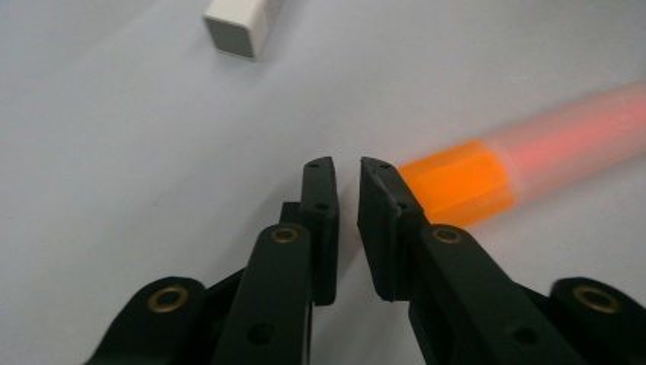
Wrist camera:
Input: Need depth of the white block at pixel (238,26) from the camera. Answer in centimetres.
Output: 12.2 cm
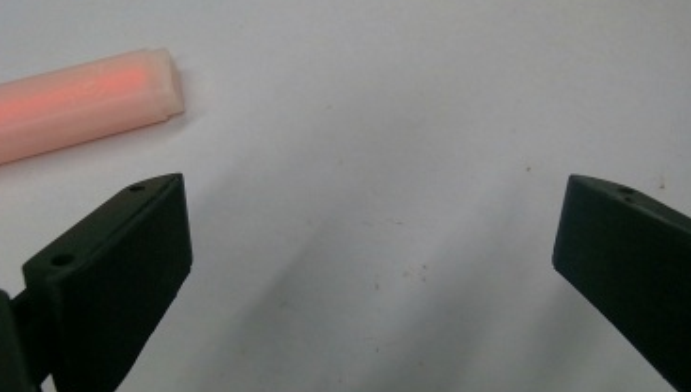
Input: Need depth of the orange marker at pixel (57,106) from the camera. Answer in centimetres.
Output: 13.4 cm
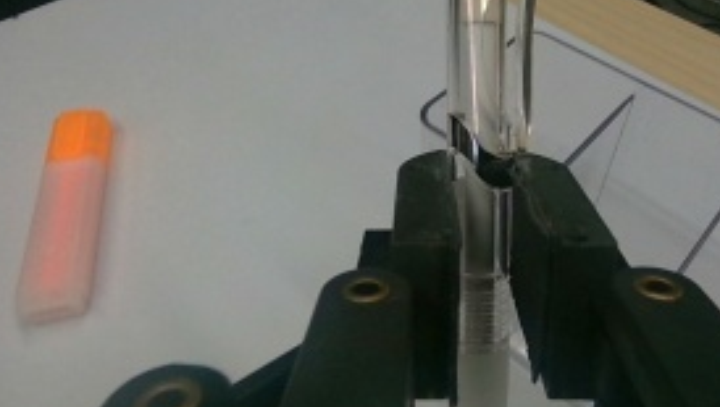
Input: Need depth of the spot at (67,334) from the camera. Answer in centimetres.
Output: 25.3 cm
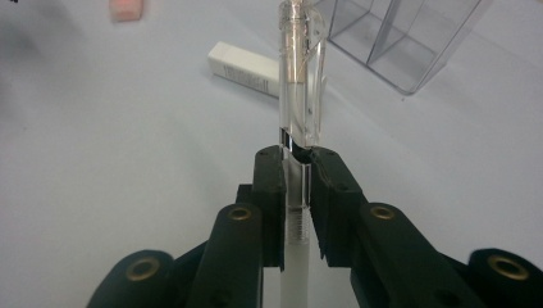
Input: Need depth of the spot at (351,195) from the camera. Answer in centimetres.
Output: 7.4 cm
